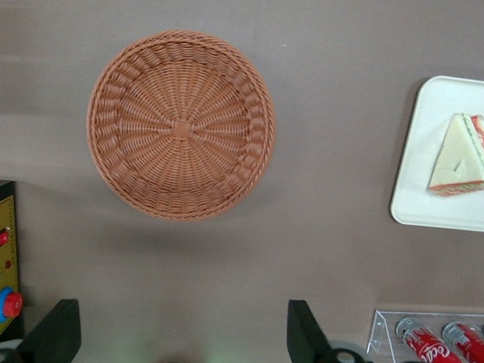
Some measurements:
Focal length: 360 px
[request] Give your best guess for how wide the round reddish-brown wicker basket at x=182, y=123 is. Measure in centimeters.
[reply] 28.9 cm
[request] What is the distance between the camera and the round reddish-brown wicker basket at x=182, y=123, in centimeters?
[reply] 59.2 cm
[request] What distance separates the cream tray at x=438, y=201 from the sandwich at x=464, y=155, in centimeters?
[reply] 9.1 cm
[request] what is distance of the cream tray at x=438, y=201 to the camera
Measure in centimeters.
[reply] 65.4 cm
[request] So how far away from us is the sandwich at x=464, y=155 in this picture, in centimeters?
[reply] 62.9 cm
